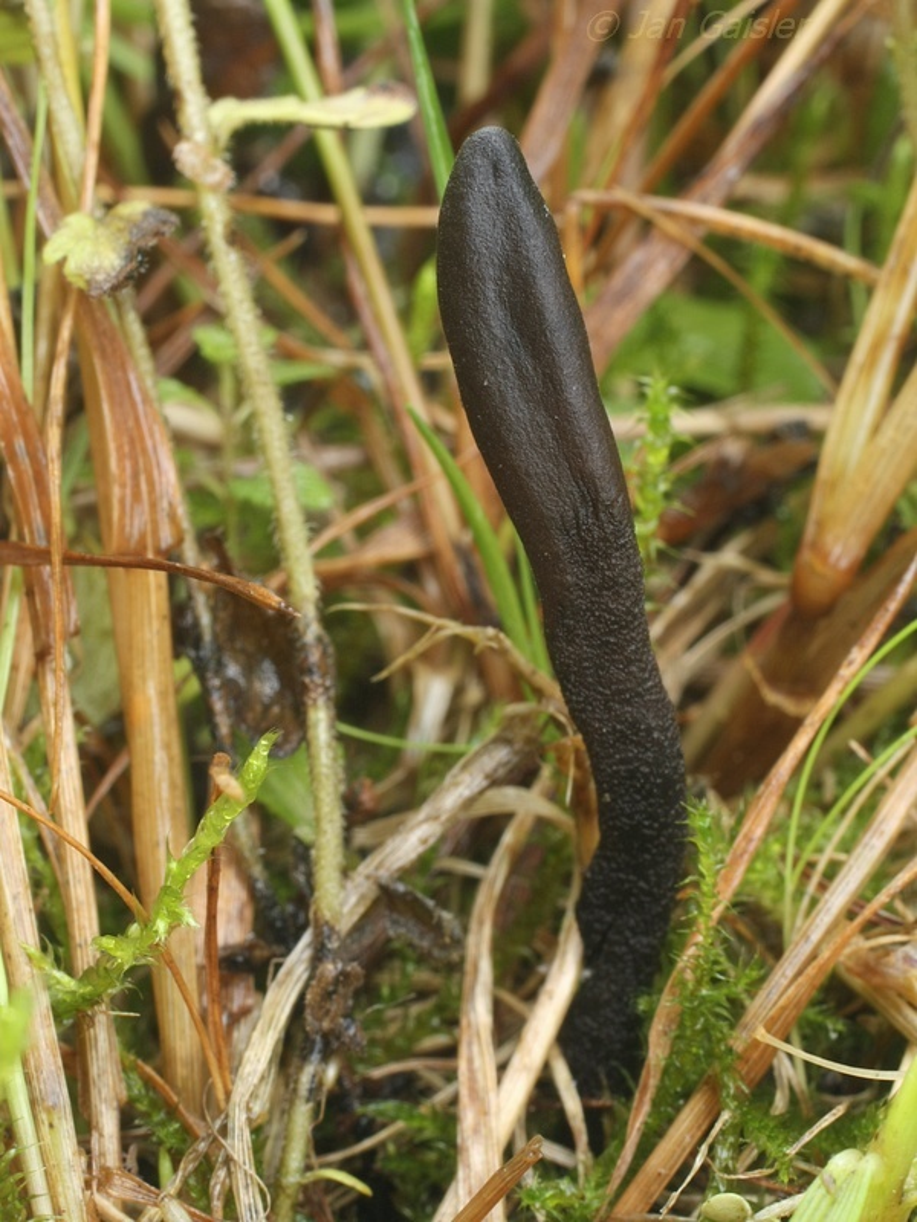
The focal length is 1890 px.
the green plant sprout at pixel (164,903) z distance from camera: 9.7 centimetres
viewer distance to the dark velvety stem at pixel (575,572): 9.8 centimetres
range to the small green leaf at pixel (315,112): 12.2 centimetres
